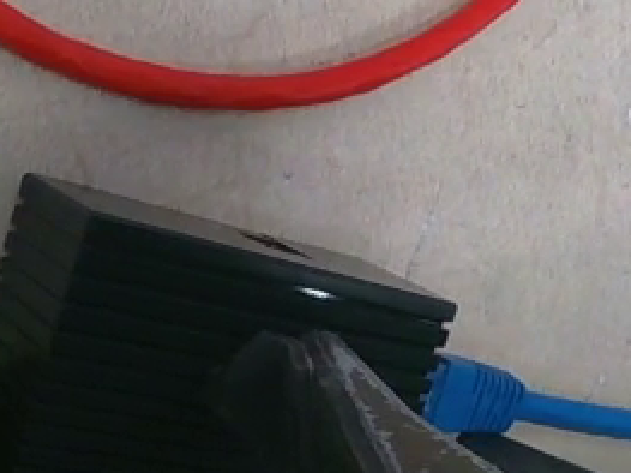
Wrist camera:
What's the depth to the spot at pixel x=13, y=409?
Maybe 5.3 in.

Give me the depth of the spot at pixel x=557, y=92.
8.2 in from the camera.

Looking at this photo, what's the depth of the spot at pixel x=452, y=97?
Estimated at 7.6 in.

